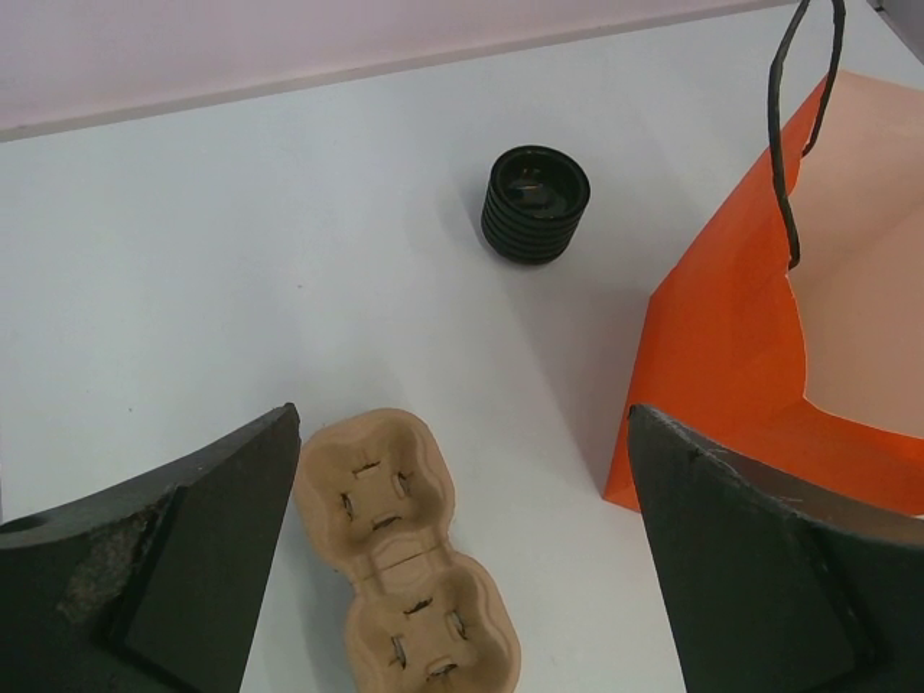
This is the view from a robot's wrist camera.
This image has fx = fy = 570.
Query: When you look at this photo, can you tell me which of the two, the brown pulp tray or the black bag handle, is positioned farther away from the camera that took it?
Result: brown pulp tray
Query: What gripper opening do I need for the black cup? Report lengths in inches. Roughly is fine. Digits only.
Result: 3
Query: Quick one: depth of the black cup? Report lengths in inches. Roughly is fine. Digits only.
Result: 20
Query: Find the distance between the black bag handle near <777, 158> and the brown pulp tray near <428, 621>. Report lengths in inches. Roughly is fine. Digits only.
Result: 14
